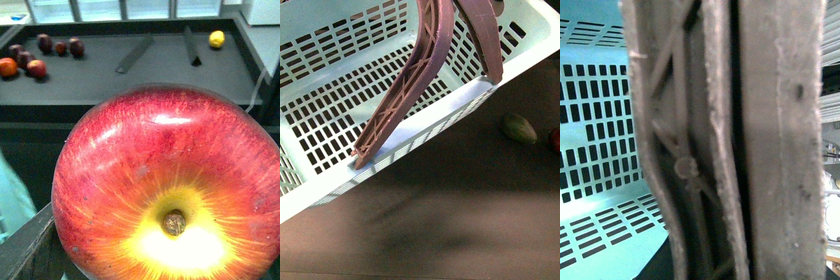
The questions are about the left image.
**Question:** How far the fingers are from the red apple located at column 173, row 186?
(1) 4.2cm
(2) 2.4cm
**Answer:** (1) 4.2cm

